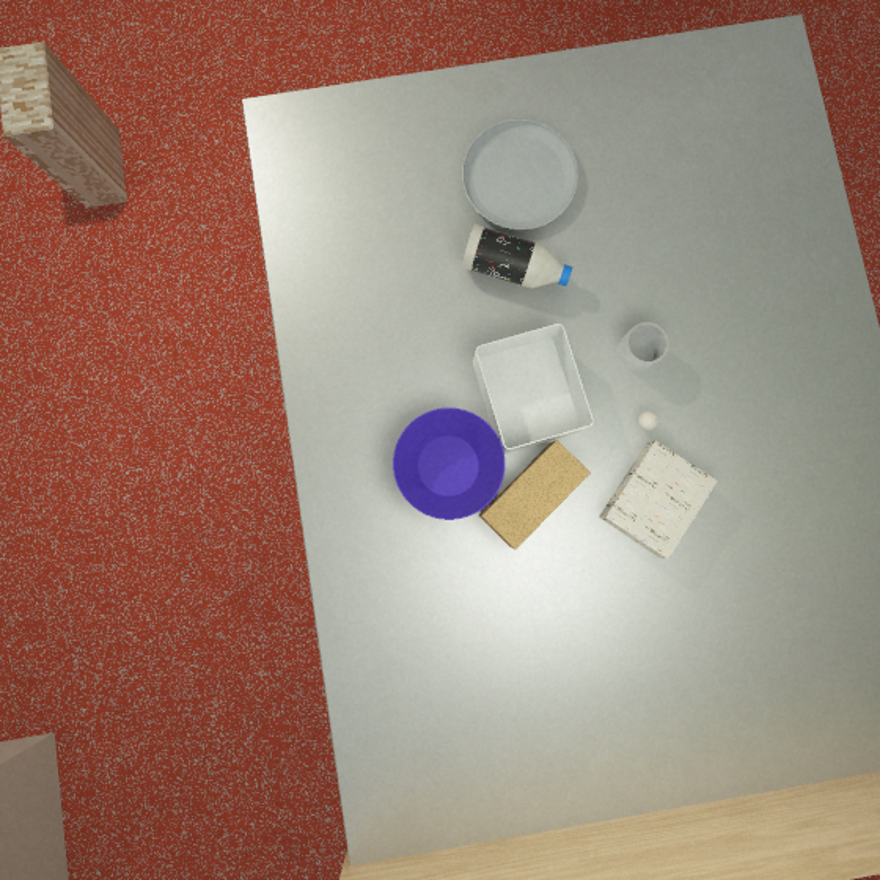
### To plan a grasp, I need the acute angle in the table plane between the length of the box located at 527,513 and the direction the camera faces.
43°.

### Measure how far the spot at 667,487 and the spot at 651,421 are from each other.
0.099 meters.

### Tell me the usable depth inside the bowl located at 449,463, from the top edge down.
0.055 meters.

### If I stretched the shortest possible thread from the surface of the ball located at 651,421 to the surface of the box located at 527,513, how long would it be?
0.114 meters.

